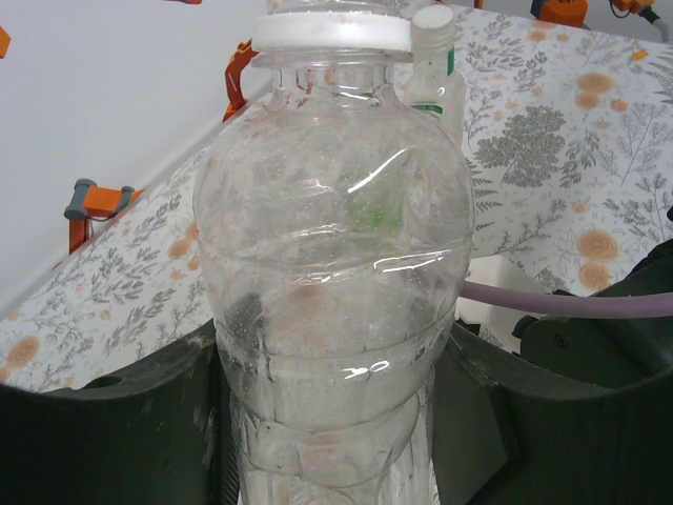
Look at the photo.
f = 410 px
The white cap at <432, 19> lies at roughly 37.7 centimeters from the camera.
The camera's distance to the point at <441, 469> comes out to 10.4 centimeters.
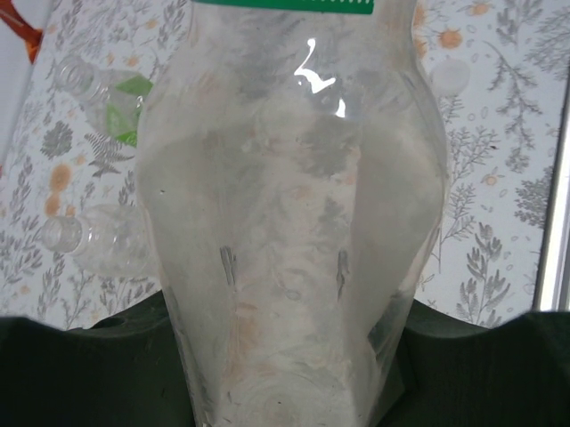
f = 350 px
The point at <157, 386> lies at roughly 6.5 centimeters from the camera.
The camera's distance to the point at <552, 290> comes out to 27.8 centimeters.
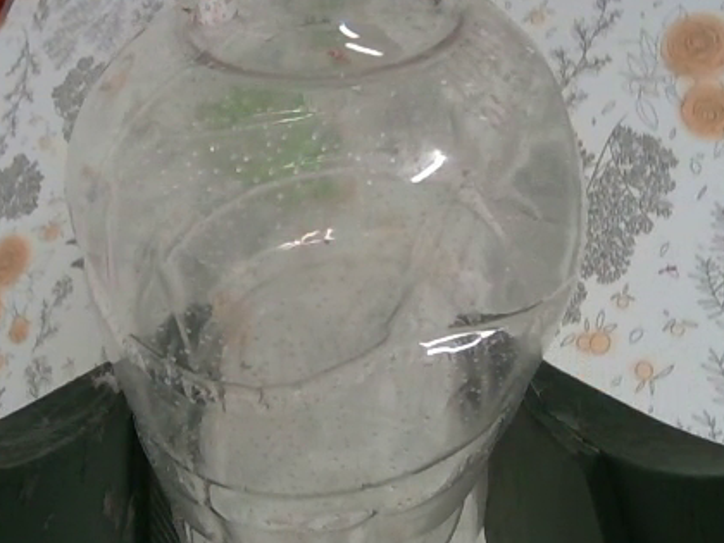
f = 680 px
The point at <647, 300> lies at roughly 35.4 centimeters from the camera.
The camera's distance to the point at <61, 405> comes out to 9.1 centimeters.
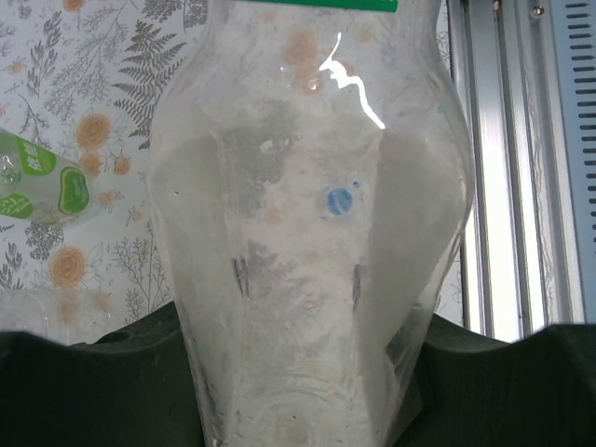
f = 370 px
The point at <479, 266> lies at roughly 30.9 centimeters from the camera.
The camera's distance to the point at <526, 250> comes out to 30.6 centimeters.
